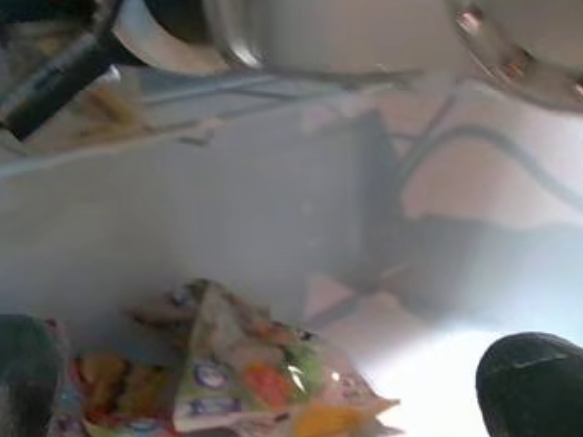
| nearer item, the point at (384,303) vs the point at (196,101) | the point at (196,101) |
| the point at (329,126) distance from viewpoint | 49.1 cm |
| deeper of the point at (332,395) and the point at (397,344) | the point at (397,344) |
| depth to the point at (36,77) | 16.6 cm |
